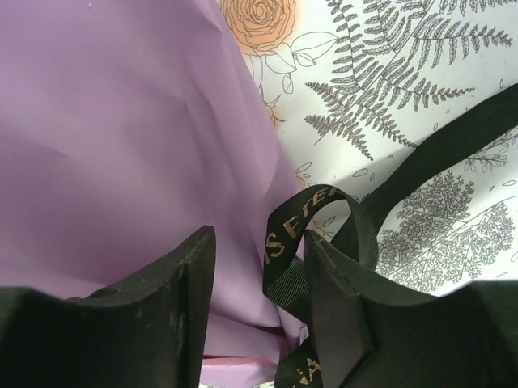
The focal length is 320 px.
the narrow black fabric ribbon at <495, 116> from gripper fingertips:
0.160 metres
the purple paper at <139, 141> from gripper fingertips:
0.094 metres
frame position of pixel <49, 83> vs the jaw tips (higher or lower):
higher
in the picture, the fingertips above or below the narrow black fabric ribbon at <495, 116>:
below
